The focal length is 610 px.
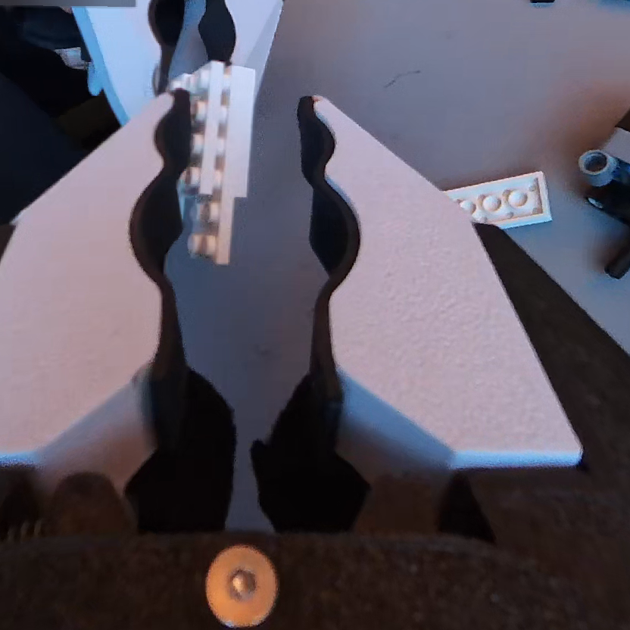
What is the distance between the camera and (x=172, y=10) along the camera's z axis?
20.8 cm

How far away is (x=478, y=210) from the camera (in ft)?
0.67

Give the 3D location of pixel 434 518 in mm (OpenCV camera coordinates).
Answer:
(11, 17, 66)

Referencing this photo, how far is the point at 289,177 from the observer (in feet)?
0.83

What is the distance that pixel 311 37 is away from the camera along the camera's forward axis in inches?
10.60

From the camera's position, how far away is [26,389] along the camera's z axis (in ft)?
0.23

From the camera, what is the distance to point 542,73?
0.21m

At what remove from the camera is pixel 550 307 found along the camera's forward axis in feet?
0.28

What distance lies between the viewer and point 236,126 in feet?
0.46

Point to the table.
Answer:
(572, 279)
